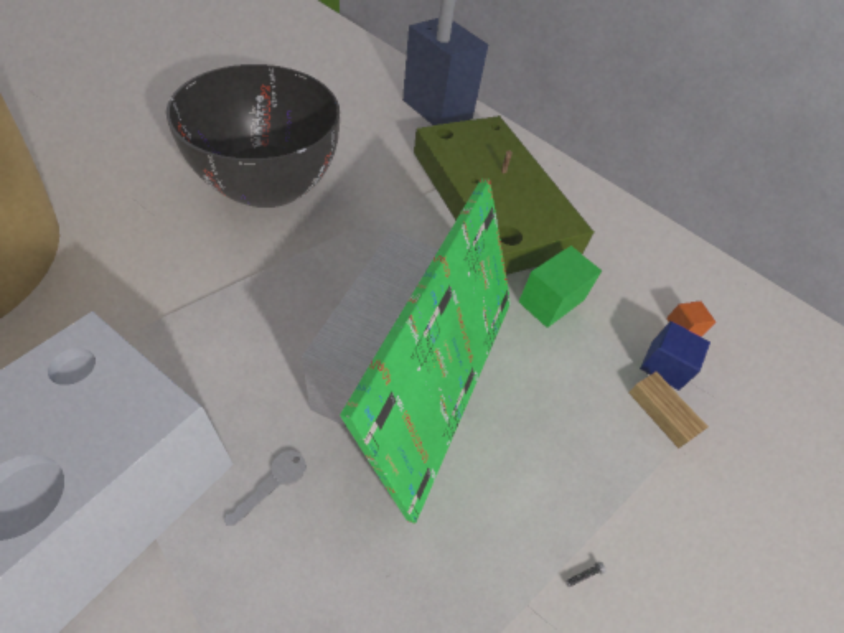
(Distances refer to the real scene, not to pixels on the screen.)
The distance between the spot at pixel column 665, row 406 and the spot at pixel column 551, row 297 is 100 mm.
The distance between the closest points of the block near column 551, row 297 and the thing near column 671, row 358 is 56 mm.
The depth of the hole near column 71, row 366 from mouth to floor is 7 mm.
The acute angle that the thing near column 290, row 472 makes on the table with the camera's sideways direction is 57 deg.
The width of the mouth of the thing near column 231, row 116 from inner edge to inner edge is 118 mm.
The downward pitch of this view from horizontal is 53 deg.
